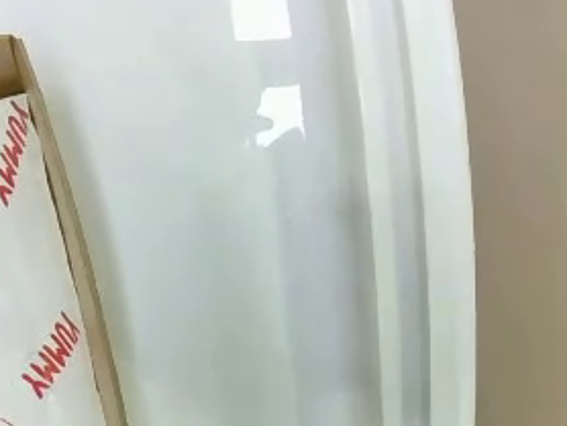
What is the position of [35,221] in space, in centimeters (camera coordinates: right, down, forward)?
(-5.1, 0.1, 14.6)

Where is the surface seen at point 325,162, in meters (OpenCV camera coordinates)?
(0.008, -0.010, 0.147)

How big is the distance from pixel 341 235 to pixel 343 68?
0.033 metres

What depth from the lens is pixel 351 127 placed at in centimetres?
14.4

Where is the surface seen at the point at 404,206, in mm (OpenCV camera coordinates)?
(22, -1, 135)

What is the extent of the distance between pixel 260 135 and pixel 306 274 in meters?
0.030

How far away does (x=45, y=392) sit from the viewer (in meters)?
0.154

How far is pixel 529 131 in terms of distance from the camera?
0.158 metres

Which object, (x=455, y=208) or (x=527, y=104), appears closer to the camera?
(x=455, y=208)

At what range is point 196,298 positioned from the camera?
15.3 cm

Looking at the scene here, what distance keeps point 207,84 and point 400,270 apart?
5.1 centimetres

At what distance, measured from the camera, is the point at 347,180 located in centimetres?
14.7

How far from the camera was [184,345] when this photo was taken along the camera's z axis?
0.507 feet

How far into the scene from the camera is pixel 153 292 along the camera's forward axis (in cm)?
15.1

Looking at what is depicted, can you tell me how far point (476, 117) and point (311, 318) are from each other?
0.184 feet

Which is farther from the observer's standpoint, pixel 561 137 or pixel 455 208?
pixel 561 137

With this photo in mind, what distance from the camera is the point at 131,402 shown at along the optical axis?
0.513ft

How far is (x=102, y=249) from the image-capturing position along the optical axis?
14.9 cm

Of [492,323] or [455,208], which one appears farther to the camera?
[492,323]

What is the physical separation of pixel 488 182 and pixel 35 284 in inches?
3.94

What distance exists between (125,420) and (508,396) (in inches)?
3.59
